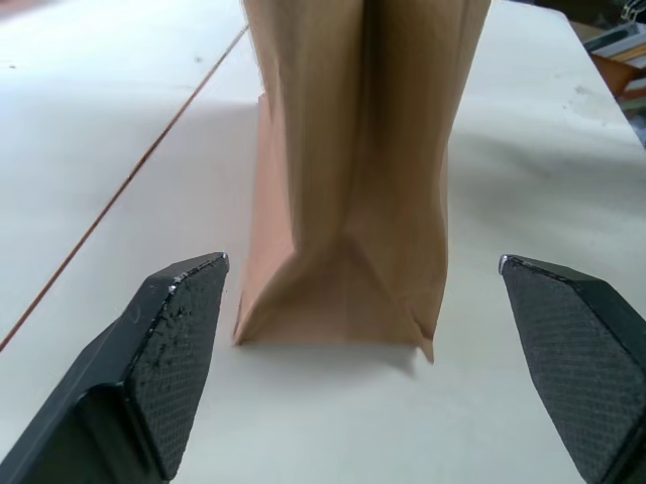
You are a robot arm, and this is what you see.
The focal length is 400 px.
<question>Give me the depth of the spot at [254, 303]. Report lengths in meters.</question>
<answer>0.149 meters</answer>
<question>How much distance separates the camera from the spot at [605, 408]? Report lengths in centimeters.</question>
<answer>6.4 centimeters</answer>
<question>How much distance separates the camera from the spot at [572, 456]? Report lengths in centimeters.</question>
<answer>7.2 centimeters</answer>
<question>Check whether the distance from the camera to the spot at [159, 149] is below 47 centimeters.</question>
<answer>yes</answer>
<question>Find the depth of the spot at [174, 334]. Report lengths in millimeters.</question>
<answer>70 millimeters</answer>
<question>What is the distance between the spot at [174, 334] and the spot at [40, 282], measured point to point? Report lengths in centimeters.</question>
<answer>16.2 centimeters</answer>
